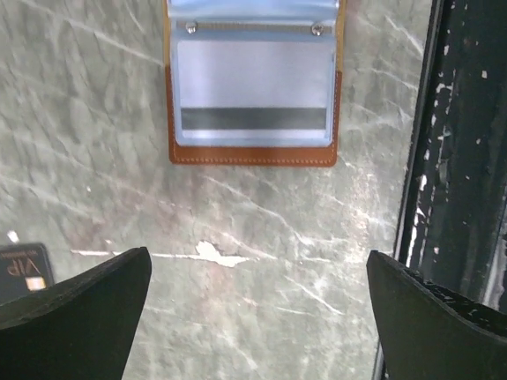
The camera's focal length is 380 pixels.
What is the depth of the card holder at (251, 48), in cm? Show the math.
Physical span: about 10.4 cm
Edge pixels: (166, 83), (340, 83)
Apparent span = 340 - 166 = 174 px
Distance = focal length * physical span / apparent span = 380 * 10.4 / 174 = 22.7 cm
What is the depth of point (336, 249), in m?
0.263
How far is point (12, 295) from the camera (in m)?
0.254
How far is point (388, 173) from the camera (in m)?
0.251
